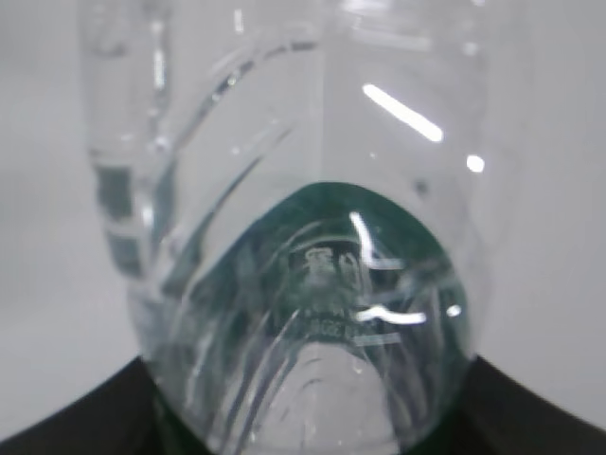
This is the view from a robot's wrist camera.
pixel [116, 376] vs pixel [7, 391] farther - pixel [7, 391]
estimated 3D distance, pixel [116, 376] to pixel [7, 391] - 206 mm
pixel [94, 357] depth value - 304 mm
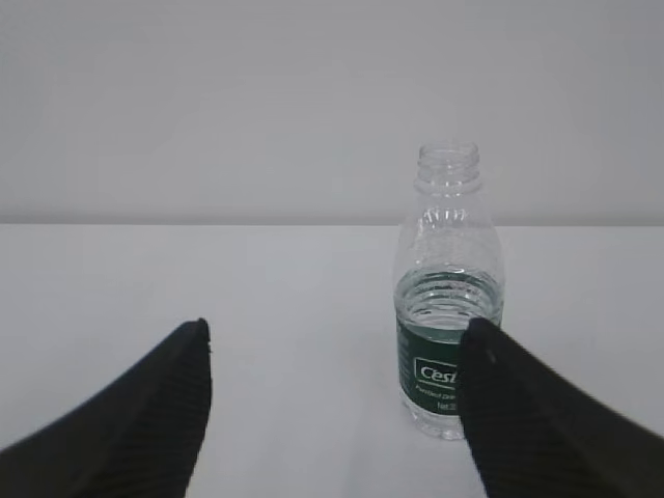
estimated 3D distance, pixel [642, 476] to pixel [344, 94] - 465 mm
pixel [194, 266] depth value - 518 mm
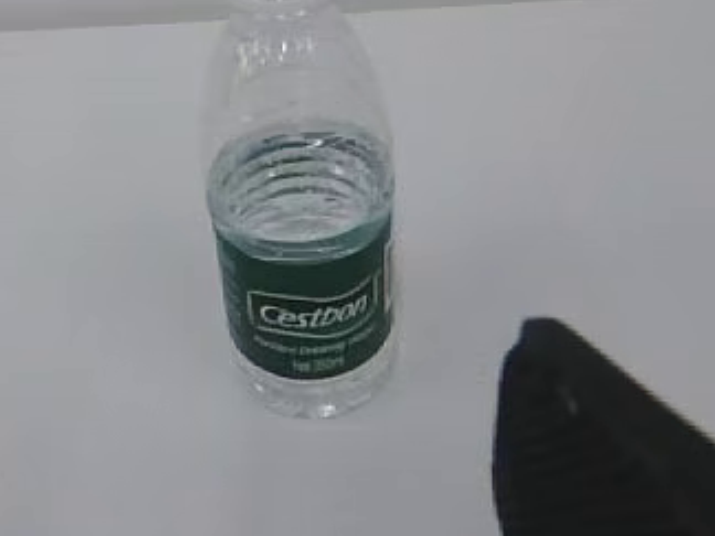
estimated 3D distance, pixel [451, 279] to the bottle @ [301, 206] - 122 mm
the bottle @ [301, 206] depth value - 328 mm
